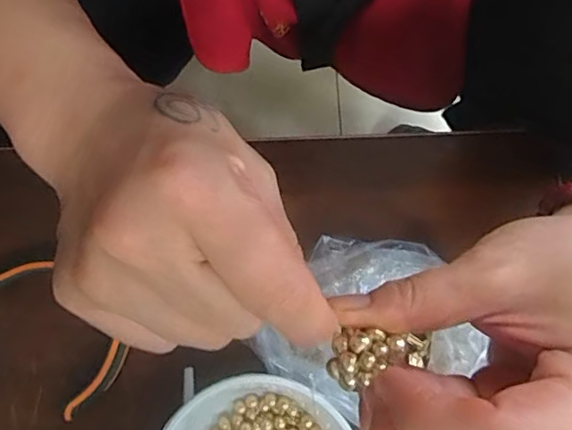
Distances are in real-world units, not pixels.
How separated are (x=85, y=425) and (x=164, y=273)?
8.99 inches

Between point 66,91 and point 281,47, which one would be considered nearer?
point 66,91

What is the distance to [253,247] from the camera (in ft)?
0.502

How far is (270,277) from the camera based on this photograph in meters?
0.154

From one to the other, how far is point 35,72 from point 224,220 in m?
0.104

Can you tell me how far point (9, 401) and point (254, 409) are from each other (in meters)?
0.149

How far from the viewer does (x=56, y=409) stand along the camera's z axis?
0.329 m

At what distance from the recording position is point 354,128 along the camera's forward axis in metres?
0.842

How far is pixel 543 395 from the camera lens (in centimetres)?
15.4

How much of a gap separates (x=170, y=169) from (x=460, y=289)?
111 mm

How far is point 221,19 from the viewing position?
413 mm

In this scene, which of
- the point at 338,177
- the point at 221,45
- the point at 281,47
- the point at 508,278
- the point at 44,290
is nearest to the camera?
the point at 508,278

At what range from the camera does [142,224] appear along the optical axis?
0.474 ft

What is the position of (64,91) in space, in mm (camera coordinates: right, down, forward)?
(-82, -46, 190)

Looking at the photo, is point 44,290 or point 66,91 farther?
point 44,290

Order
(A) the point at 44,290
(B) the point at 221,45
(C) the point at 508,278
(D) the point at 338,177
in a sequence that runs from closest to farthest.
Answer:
1. (C) the point at 508,278
2. (A) the point at 44,290
3. (D) the point at 338,177
4. (B) the point at 221,45

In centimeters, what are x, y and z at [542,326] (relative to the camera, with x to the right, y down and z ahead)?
(8.1, 3.5, 18.0)

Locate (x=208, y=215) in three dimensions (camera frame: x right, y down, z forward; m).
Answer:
(-0.022, 0.000, 0.147)

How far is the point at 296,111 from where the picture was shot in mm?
853

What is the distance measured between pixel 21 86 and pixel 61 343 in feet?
0.616

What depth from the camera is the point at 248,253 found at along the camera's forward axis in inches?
5.99

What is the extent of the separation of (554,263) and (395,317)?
2.18 inches
